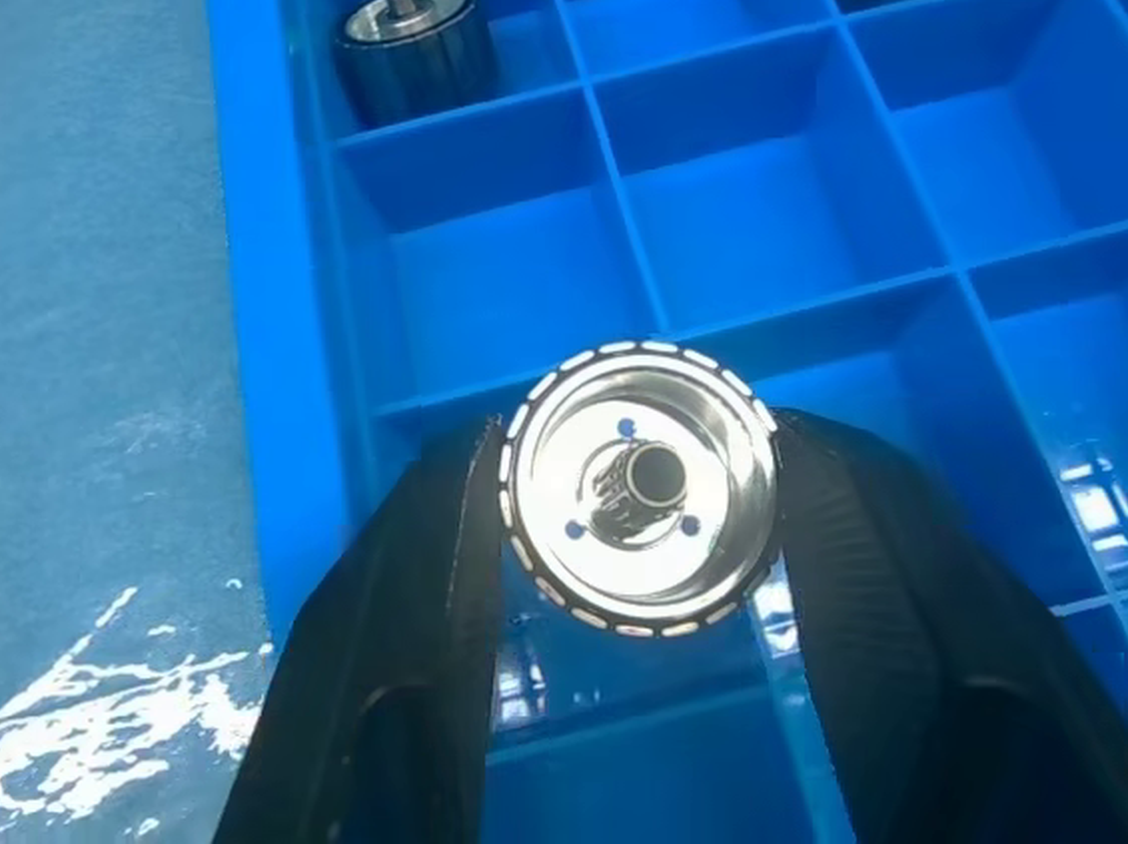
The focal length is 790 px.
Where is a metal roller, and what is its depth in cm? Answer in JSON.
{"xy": [414, 46], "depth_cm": 16.4}
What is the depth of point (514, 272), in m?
0.172
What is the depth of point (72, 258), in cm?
19.6
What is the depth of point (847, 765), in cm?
7.9
